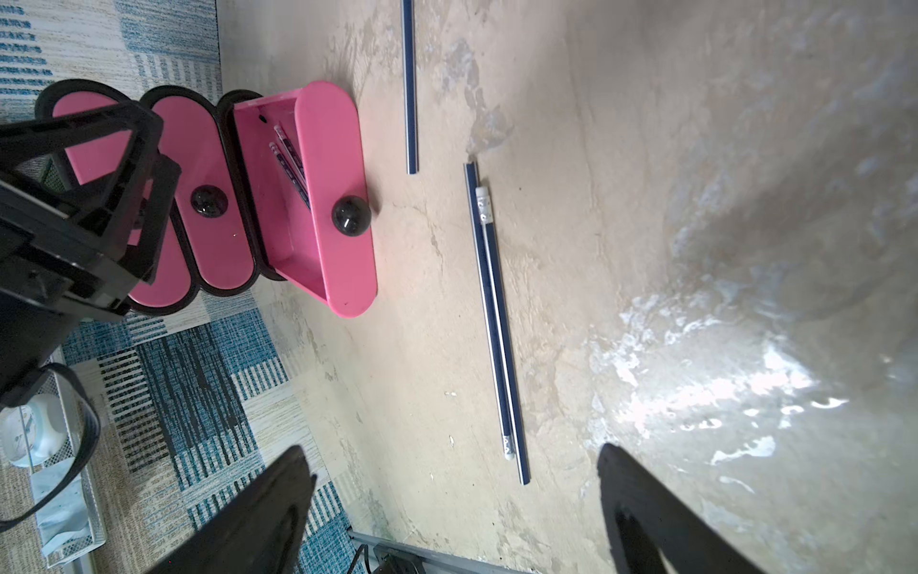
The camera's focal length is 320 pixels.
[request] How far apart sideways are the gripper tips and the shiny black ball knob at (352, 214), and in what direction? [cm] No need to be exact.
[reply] Left: 8 cm
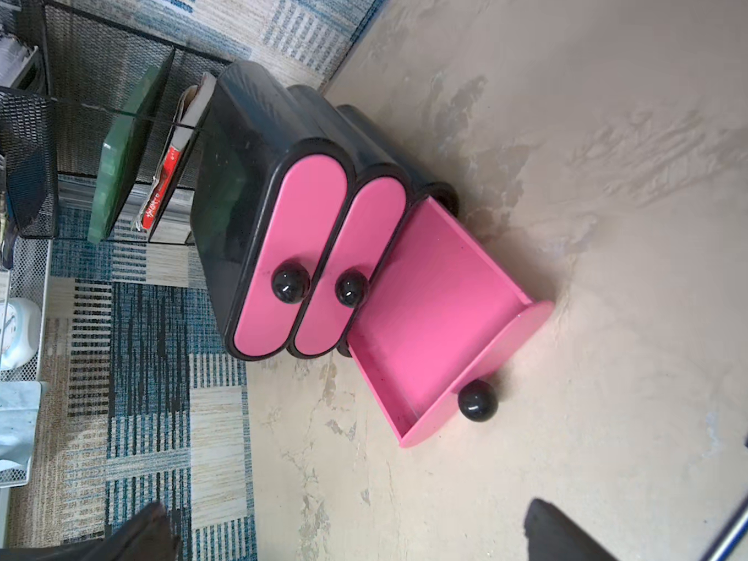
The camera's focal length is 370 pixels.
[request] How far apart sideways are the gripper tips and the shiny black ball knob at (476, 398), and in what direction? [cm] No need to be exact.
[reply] Right: 10 cm
